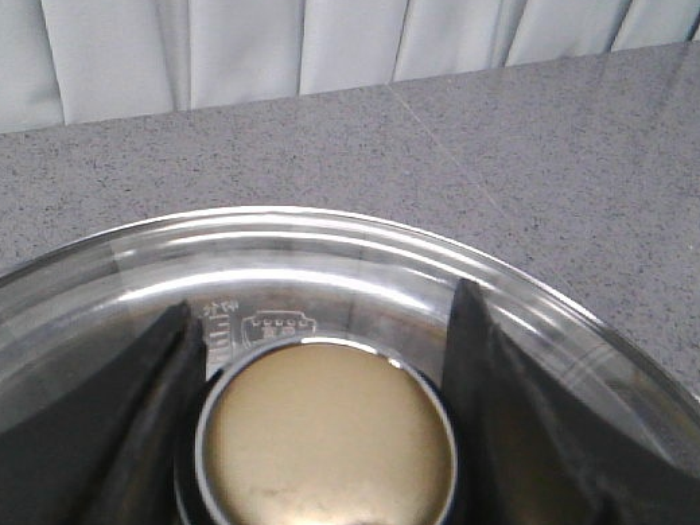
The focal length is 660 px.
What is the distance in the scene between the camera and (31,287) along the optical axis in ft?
0.55

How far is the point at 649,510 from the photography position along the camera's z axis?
0.07m

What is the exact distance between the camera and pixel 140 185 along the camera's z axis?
0.46 metres

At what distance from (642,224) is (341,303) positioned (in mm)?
363

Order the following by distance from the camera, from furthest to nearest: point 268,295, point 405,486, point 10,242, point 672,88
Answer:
point 672,88 > point 10,242 > point 268,295 > point 405,486

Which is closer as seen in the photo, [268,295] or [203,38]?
[268,295]

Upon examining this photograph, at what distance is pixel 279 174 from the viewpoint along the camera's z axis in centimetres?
48.3

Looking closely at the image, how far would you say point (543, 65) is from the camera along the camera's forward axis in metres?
0.66

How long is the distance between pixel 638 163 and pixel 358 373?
0.51m

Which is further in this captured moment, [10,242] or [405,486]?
[10,242]

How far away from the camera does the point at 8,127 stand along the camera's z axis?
18.89 inches

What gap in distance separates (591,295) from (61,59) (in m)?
0.39

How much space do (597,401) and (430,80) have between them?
48.8 cm

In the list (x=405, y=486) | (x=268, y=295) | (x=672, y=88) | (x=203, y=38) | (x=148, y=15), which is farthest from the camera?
(x=672, y=88)

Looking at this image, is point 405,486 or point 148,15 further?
point 148,15

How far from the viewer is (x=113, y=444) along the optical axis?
0.256 feet

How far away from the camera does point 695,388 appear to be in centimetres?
37.9

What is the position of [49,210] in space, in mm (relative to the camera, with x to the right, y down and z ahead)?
(-196, -34, 428)

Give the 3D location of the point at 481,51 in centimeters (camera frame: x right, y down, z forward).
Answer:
(12.7, -20.3, 62.7)

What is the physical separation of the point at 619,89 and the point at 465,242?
305 millimetres

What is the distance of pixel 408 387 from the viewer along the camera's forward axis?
107 mm

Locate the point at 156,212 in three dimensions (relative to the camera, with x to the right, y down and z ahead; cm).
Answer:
(-12.9, -3.4, 43.8)

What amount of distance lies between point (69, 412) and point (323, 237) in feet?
0.41
